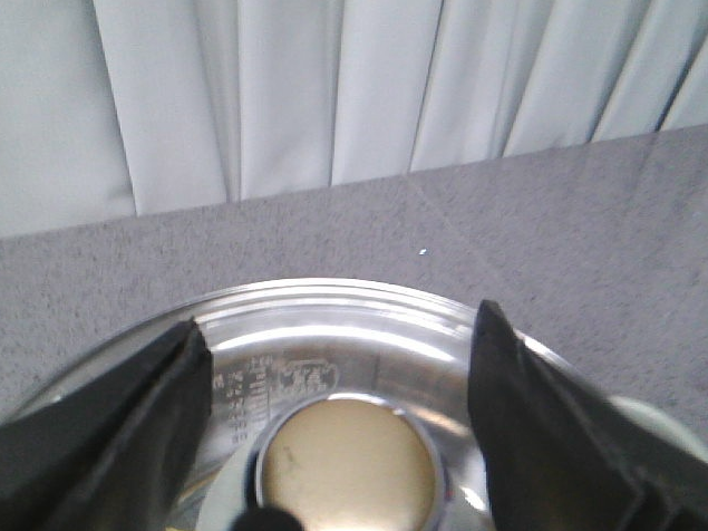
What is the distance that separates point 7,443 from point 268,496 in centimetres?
5.7

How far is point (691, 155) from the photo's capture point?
0.684 m

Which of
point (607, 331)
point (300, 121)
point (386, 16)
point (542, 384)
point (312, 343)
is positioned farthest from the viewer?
point (300, 121)

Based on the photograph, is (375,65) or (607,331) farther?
(375,65)

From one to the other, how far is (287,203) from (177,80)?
0.155m

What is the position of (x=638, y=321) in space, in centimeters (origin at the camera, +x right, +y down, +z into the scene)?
(22.9, 4.5, 44.5)

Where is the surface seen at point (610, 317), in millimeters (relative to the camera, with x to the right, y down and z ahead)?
(207, 42, 446)

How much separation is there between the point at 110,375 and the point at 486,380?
6.6 centimetres

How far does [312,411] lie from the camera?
0.419ft

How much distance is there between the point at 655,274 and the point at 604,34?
10.67 inches

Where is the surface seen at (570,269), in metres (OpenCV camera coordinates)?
(0.193, 0.003, 0.491)

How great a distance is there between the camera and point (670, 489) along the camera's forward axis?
0.214ft

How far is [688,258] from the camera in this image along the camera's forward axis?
0.518 meters

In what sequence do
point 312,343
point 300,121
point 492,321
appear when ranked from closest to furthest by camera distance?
1. point 492,321
2. point 312,343
3. point 300,121

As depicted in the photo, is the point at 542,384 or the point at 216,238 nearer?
the point at 542,384

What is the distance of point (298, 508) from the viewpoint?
11.3 cm

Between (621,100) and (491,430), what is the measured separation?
67.5cm

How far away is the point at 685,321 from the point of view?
44.9 cm

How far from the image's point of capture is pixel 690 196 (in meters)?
0.607

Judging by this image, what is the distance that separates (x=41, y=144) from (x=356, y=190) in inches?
11.14

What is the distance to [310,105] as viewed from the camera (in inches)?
20.06

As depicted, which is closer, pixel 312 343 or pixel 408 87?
pixel 312 343

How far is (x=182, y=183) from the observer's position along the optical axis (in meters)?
0.494
